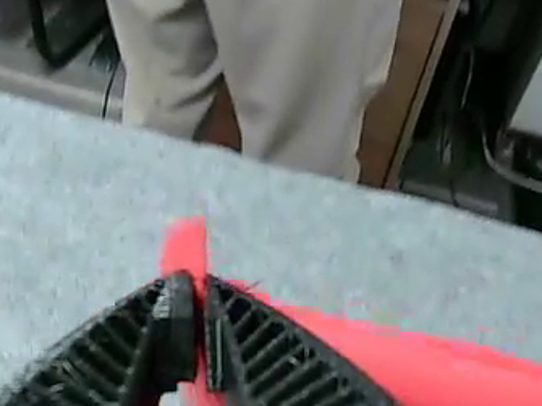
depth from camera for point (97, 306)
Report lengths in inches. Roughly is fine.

20 inches.

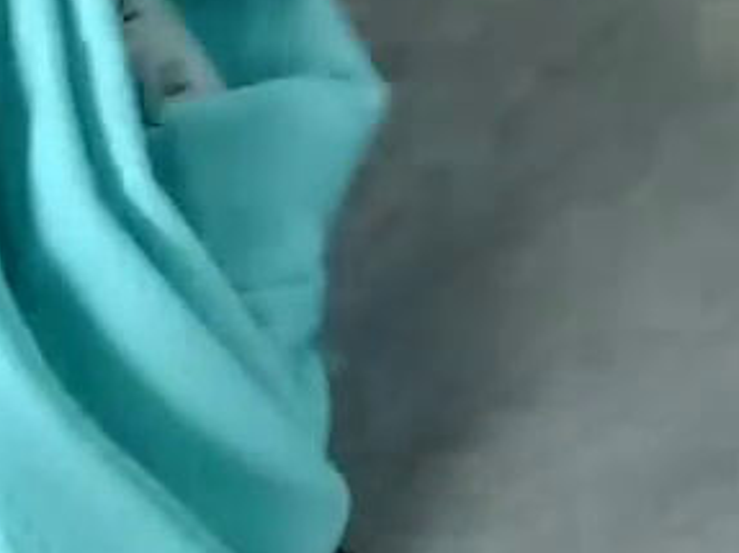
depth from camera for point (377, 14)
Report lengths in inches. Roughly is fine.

7 inches.

